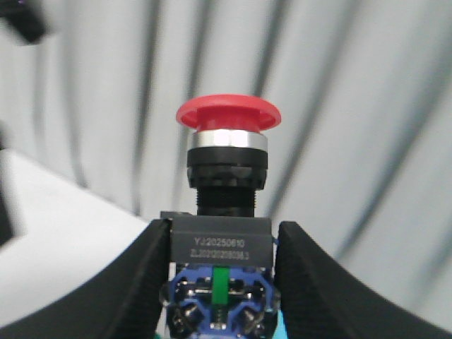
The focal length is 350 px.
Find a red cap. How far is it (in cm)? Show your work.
Location: (250, 113)
Endpoints: (177, 111), (280, 114)
Apparent size = √((280 - 177)² + (114 - 111)²) = 103 px
Physical size ≈ 3.7 cm
Distance from the camera = focal length · physical size / apparent size = 350 · 3.7 / 103 = 12.6 cm
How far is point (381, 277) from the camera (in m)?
0.535
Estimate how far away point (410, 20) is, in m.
0.407
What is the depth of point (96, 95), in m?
0.710
